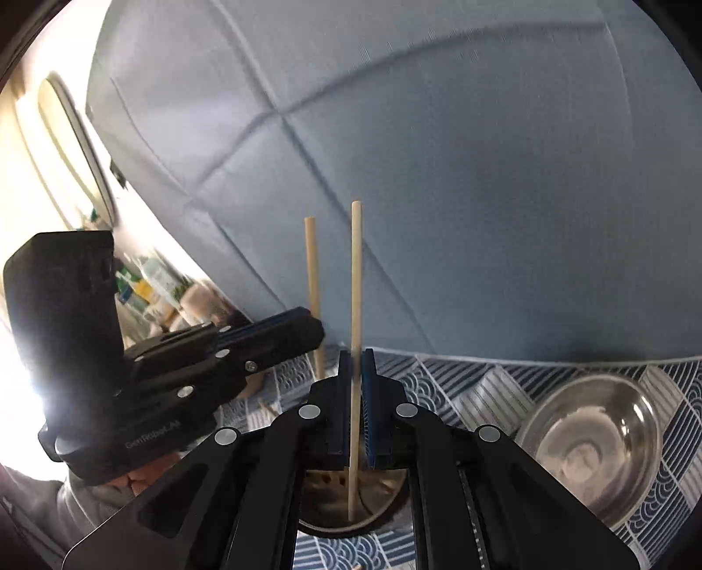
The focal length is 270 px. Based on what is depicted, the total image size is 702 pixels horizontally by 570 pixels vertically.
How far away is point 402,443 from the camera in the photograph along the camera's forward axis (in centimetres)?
7.1

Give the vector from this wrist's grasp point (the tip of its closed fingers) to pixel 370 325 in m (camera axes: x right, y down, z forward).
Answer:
(0.023, 0.005, 0.199)

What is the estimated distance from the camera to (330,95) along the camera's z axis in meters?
0.13

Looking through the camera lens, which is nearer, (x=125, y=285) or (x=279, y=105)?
(x=279, y=105)

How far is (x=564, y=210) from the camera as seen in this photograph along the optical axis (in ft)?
0.38

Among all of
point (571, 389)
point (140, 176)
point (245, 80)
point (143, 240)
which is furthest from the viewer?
point (143, 240)

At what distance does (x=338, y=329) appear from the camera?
1.242ft

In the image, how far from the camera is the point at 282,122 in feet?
0.50

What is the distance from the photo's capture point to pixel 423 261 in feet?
0.67

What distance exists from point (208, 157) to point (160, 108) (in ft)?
0.28

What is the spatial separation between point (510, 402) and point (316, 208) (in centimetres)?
27.5

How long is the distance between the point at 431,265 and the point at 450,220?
4.7cm

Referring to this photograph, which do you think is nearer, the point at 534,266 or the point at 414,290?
the point at 534,266

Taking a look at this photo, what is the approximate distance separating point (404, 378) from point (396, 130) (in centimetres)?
28.5

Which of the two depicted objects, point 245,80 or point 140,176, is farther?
point 140,176

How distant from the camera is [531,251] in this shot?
0.15m

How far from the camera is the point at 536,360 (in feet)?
0.79

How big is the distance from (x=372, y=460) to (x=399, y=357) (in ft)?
0.96

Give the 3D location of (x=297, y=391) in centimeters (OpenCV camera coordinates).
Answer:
(-8.2, 15.6, 39.8)

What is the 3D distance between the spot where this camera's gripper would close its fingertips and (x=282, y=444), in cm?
6.8

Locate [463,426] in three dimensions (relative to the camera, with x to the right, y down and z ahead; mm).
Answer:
(123, 147, 249)

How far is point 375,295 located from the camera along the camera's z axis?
10.66 inches

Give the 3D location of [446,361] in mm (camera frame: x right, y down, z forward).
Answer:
(119, 87, 313)

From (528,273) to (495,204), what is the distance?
62 millimetres

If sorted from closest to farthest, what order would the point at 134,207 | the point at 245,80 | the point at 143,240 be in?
the point at 245,80, the point at 134,207, the point at 143,240

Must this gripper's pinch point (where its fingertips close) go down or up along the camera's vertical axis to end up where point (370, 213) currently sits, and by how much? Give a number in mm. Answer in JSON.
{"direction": "up", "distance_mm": 93}

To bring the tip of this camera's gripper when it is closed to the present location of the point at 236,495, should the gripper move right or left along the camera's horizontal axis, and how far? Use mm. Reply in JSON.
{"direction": "left", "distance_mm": 32}
